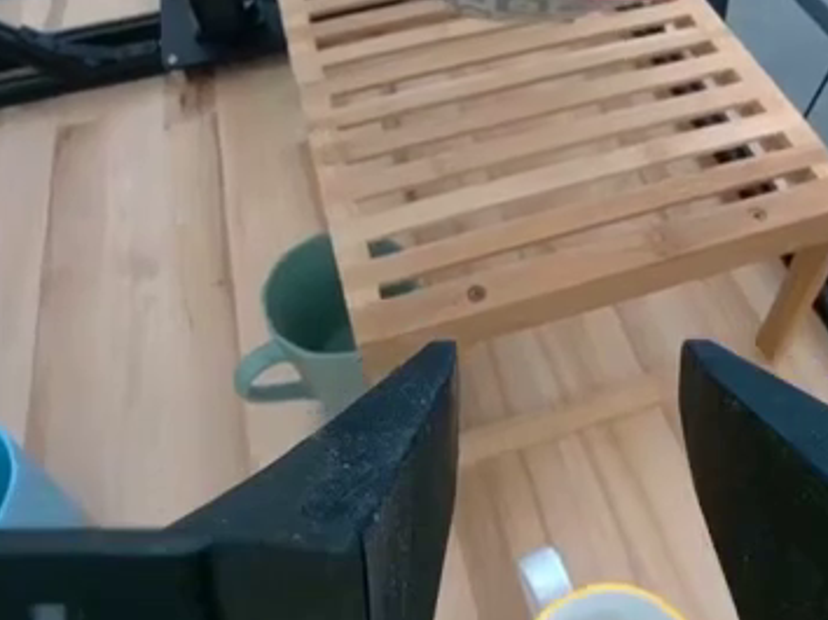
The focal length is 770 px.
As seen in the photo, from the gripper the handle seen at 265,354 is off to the left.
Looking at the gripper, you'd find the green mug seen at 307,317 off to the left in this shot.
